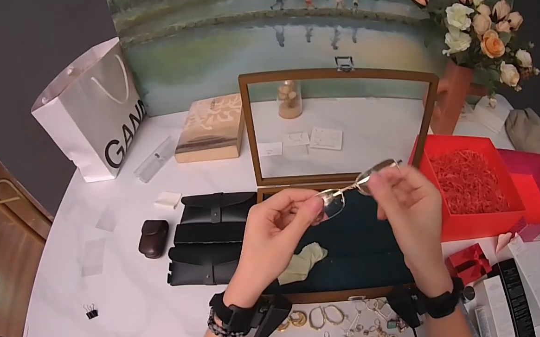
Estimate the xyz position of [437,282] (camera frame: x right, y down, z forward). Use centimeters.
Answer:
(19.1, 12.2, 26.3)

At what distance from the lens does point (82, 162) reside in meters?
0.722

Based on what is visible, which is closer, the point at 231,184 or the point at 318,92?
the point at 231,184

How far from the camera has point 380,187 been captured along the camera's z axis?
0.280 m

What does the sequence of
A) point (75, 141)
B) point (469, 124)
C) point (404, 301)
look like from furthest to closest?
1. point (469, 124)
2. point (75, 141)
3. point (404, 301)

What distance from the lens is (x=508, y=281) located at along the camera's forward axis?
0.376m

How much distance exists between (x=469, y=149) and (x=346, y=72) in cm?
40.5

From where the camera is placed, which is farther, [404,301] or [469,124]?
[469,124]

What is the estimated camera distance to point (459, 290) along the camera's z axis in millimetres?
267

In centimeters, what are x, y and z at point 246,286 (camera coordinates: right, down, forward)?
(-2.7, 13.2, 30.2)

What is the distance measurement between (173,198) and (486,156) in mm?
796

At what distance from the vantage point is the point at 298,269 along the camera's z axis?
0.474 m

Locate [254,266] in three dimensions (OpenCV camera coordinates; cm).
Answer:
(-1.8, 10.8, 30.2)

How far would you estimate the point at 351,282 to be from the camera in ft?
1.547

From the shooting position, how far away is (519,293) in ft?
1.165

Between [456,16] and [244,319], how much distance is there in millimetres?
676

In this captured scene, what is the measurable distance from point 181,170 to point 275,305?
1.629 ft

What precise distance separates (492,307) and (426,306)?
0.233 meters

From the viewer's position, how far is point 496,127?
71.2 cm

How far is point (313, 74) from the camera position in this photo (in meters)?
0.453

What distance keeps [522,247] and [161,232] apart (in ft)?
2.575

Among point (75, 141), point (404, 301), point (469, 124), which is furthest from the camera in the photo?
point (469, 124)

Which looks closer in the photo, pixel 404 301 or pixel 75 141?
pixel 404 301
